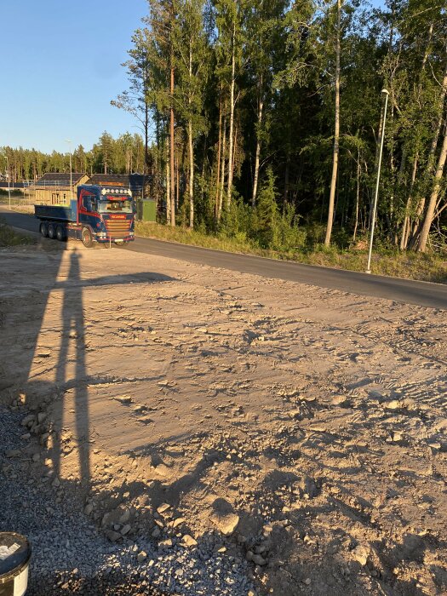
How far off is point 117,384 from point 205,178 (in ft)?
106

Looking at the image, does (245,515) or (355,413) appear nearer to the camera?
(245,515)

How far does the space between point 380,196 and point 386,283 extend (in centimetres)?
1109

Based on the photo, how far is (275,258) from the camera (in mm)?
22422

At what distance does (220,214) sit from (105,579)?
98.7 feet

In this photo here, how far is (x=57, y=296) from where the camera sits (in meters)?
10.6

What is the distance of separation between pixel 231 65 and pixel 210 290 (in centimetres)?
2390

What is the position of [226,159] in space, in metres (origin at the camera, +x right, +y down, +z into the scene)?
(0.21, -11.20, 34.75)

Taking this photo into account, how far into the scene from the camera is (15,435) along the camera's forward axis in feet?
15.1

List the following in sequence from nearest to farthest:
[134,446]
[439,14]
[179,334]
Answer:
1. [134,446]
2. [179,334]
3. [439,14]

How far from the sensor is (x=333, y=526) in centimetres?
334

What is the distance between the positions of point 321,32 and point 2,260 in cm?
1936

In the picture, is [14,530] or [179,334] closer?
[14,530]

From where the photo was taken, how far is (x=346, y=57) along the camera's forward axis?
23406mm

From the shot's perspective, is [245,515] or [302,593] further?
[245,515]

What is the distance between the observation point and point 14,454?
4242 millimetres

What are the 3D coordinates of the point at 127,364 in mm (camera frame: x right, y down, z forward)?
(-1444, 1003, 6445)

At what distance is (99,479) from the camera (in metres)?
3.86

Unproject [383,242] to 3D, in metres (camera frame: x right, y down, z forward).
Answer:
(9.53, -3.32, 25.58)

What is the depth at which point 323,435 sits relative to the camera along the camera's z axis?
184 inches

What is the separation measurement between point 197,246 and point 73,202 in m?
7.81

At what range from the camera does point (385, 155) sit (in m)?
26.0

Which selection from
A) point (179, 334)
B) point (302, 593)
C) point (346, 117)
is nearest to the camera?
point (302, 593)
